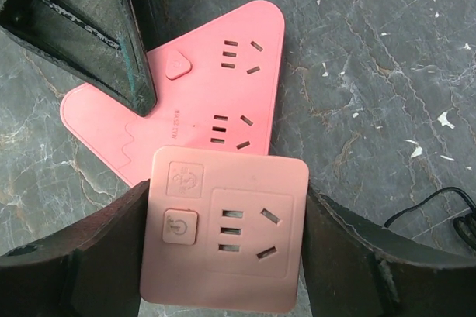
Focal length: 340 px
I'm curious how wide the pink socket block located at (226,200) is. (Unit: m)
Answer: About 0.057 m.
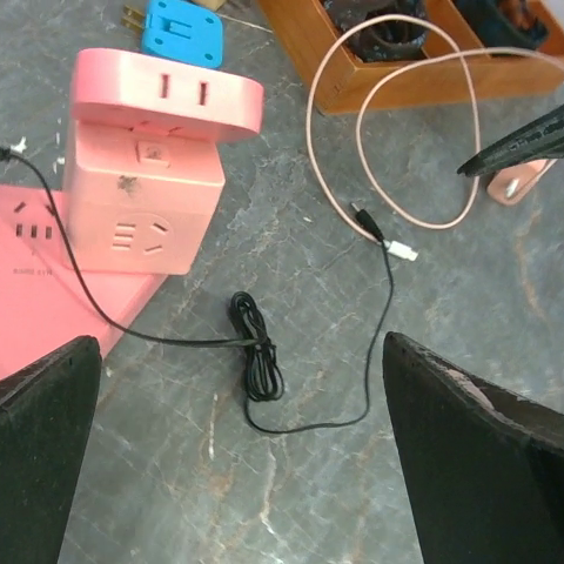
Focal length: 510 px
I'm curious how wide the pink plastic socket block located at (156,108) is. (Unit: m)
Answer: About 0.060 m.
